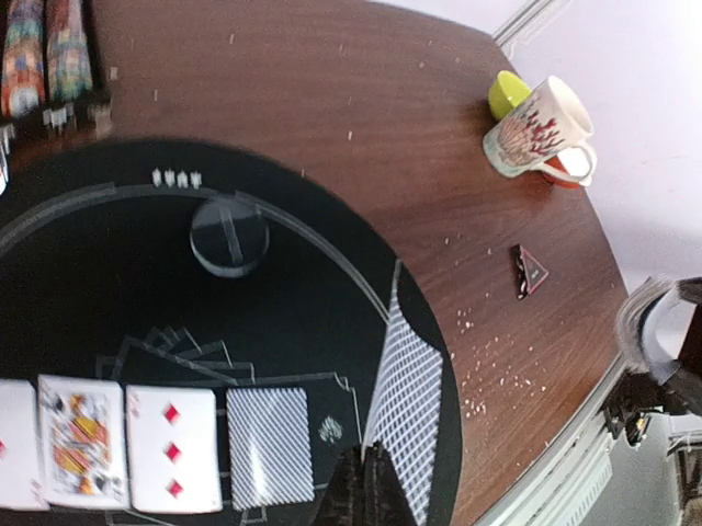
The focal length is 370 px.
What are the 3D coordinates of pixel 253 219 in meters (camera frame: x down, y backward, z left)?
(-0.043, -0.279, 0.085)

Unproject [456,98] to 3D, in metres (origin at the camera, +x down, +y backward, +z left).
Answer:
(-0.263, -0.497, -0.142)

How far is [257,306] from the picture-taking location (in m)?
0.266

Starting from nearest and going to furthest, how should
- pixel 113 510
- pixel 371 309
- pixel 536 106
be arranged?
pixel 113 510
pixel 371 309
pixel 536 106

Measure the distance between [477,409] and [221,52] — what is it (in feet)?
1.489

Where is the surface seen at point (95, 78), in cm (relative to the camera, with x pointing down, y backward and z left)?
(-16.1, -21.9, 21.8)

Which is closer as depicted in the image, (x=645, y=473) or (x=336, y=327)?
(x=336, y=327)

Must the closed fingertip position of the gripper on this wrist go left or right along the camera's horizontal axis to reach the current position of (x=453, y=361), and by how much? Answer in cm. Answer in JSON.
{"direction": "right", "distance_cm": 8.7}

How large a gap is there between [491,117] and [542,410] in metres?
0.436

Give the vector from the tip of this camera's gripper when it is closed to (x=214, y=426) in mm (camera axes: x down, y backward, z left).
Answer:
(52, -130, 101)

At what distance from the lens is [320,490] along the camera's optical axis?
0.243 meters

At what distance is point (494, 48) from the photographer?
2.143 ft

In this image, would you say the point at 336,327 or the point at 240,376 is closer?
the point at 240,376

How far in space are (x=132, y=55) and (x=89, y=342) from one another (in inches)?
10.89

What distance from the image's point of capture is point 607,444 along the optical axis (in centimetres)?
43.4

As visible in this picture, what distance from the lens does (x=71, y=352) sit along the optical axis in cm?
19.1

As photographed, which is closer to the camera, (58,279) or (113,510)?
(113,510)

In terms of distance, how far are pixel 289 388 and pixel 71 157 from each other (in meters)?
0.253

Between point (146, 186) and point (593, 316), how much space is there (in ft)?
1.995

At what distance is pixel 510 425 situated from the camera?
35.3 cm

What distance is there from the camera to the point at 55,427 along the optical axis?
16.8 cm

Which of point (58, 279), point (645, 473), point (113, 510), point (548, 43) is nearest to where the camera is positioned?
point (113, 510)

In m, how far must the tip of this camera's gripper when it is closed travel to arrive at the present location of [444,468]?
0.250

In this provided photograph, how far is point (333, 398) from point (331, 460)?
0.049 meters

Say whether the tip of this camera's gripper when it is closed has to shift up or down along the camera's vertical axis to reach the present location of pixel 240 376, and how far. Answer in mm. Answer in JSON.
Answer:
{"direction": "down", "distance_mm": 20}

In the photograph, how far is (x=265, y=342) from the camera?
0.261 m

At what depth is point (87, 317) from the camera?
0.665ft
